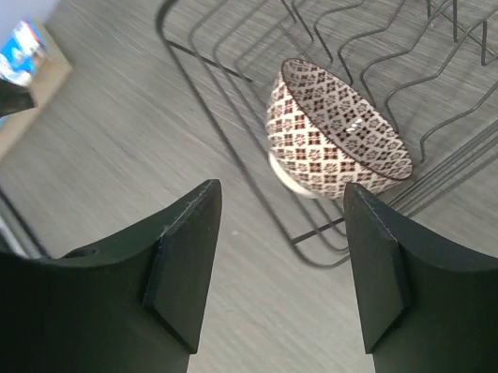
<question>Say which is nearer to the lens: the rack or the bowl. Answer in a sentence.</question>
<answer>Depth-wise, of the rack and the bowl, the nearer is the bowl.</answer>
<question>How wide must the gripper open to fit around the bowl (centimetres)? Answer in a sentence.</question>
<answer>From the image, the width of the bowl is estimated at 9.1 centimetres.</answer>
